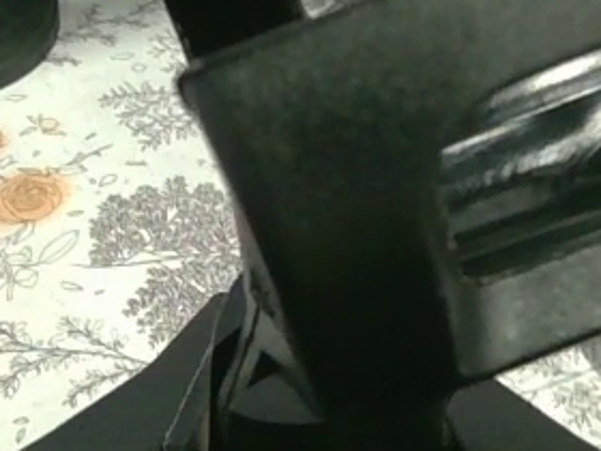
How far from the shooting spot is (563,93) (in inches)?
2.72

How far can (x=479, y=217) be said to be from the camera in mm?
69

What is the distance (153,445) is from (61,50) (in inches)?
15.51

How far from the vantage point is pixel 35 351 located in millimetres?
342

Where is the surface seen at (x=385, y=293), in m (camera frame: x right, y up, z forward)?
(0.006, -0.005, 0.064)

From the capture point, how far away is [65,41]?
0.454 meters

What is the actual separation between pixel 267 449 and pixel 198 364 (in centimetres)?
2.5

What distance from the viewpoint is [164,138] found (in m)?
0.418

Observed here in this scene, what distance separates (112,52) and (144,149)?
68 millimetres

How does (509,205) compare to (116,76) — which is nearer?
(509,205)

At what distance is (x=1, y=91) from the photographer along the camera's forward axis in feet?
1.402

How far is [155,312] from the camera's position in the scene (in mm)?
358

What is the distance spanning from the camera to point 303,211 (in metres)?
0.060

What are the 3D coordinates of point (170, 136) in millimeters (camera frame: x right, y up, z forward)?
(-58, 40, 418)

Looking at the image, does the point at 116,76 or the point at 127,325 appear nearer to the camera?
the point at 127,325

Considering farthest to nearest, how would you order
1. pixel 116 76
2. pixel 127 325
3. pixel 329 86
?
1. pixel 116 76
2. pixel 127 325
3. pixel 329 86

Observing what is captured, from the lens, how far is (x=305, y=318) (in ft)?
0.211

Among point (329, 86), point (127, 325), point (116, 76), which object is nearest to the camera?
point (329, 86)

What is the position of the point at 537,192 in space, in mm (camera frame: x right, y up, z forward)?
(18, 3, 69)

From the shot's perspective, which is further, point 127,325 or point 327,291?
point 127,325

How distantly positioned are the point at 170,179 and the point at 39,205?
0.181 feet
